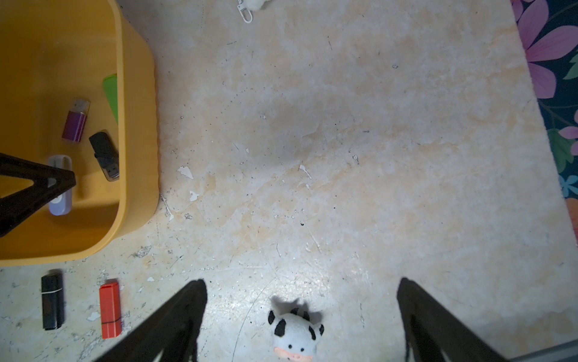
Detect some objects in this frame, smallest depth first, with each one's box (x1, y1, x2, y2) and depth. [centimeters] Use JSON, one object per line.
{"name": "cow plush toy", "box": [268, 308, 324, 362], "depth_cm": 21.6}
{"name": "black usb flash drive", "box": [89, 132, 120, 182], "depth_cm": 23.3}
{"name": "red usb flash drive", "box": [99, 282, 122, 339], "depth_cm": 23.3}
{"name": "purple usb flash drive", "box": [62, 98, 90, 142], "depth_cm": 23.8}
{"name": "green plastic object", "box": [103, 74, 118, 124], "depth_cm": 23.9}

